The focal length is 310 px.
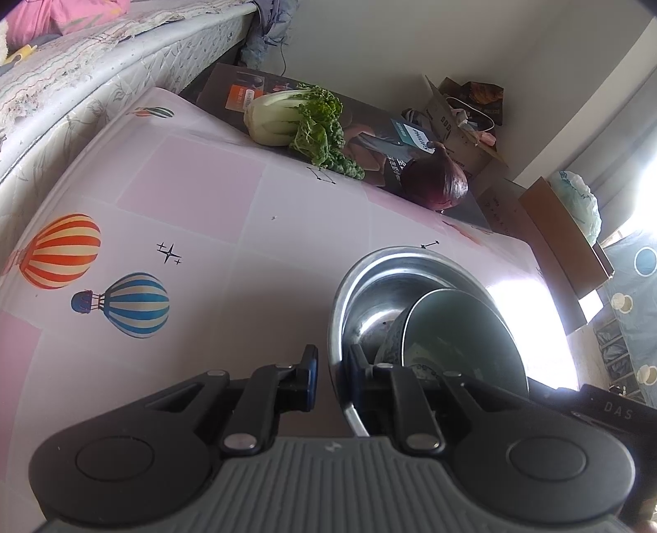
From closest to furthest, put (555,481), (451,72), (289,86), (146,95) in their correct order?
(555,481) → (146,95) → (289,86) → (451,72)

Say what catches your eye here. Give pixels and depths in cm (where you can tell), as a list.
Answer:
- leafy cabbage [296,118]: 33.5 cm
- dark box [230,89]: 43.7 cm
- steel bowl [379,283]: 19.1 cm
- pale green ceramic bowl [457,329]: 18.9 cm
- mattress [80,81]
- red onion [436,184]: 39.3 cm

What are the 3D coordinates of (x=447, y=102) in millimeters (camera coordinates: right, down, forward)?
(584, -823, 1293)

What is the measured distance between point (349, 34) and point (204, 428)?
1.652 m

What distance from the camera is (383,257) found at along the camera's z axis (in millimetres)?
186

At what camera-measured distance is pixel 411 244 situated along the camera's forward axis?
290 millimetres

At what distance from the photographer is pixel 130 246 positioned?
17.2 centimetres

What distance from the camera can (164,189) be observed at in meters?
0.210

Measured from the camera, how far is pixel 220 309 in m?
0.178

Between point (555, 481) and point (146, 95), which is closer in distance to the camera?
point (555, 481)

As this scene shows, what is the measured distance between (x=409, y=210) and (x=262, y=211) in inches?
6.97

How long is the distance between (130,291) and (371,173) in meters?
0.378

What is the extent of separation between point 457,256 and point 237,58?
1.407m

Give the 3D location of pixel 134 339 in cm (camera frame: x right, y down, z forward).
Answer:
(-10.8, 3.9, 14.3)

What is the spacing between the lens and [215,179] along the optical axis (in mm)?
237

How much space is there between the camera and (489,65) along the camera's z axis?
1.242m

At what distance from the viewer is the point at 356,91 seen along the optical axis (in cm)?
145.0

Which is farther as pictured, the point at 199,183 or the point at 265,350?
the point at 199,183
